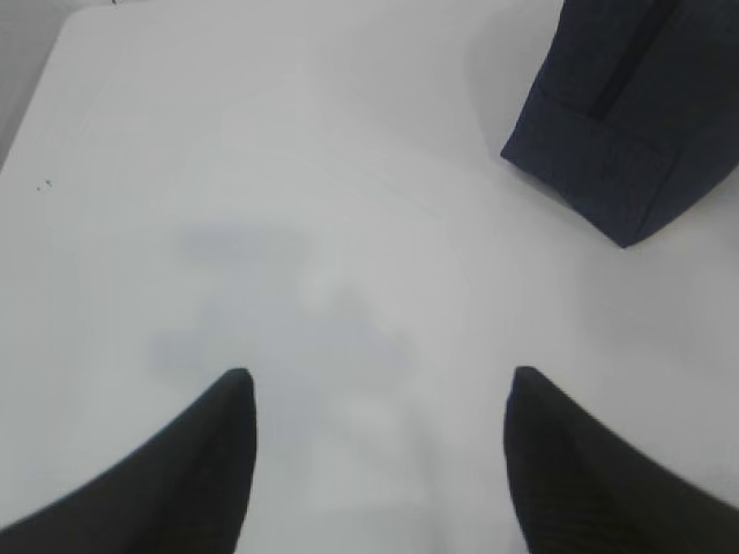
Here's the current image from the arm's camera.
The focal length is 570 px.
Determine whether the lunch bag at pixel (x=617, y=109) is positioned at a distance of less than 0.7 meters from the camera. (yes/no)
Yes

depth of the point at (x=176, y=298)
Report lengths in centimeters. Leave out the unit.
42.4

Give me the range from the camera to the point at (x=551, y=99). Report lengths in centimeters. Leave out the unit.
38.2

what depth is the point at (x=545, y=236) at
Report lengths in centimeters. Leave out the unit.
42.9

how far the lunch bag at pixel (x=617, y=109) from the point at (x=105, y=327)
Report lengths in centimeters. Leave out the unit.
37.7

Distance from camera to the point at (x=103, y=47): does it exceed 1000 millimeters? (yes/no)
No

